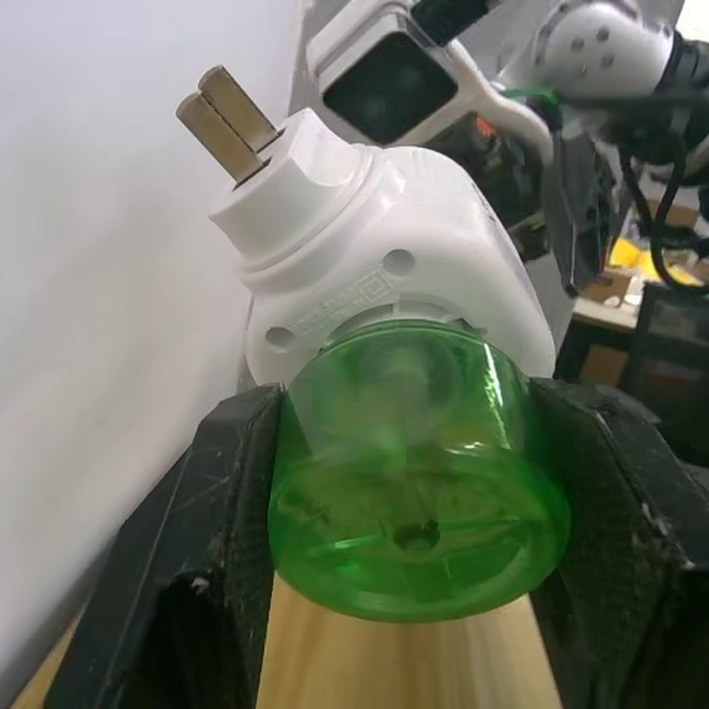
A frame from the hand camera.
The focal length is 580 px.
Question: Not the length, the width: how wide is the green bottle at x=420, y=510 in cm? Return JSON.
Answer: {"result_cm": 3.7}

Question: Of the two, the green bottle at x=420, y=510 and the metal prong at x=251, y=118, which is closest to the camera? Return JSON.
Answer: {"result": "green bottle"}

